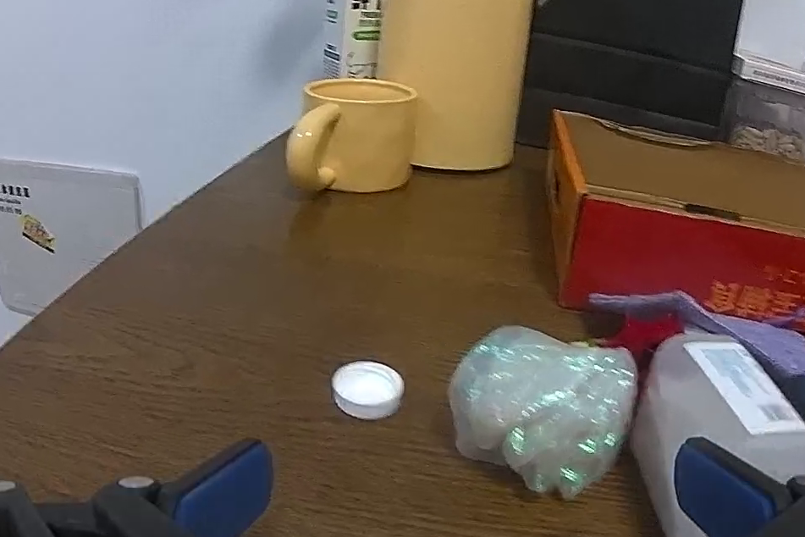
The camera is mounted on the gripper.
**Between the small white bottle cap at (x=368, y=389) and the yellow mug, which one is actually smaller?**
small white bottle cap

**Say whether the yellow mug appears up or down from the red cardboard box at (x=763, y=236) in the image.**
up

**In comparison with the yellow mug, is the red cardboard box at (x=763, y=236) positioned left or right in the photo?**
right

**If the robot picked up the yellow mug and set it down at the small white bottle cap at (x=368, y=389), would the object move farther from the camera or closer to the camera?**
closer

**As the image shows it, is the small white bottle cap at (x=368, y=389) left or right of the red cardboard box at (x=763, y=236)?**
left

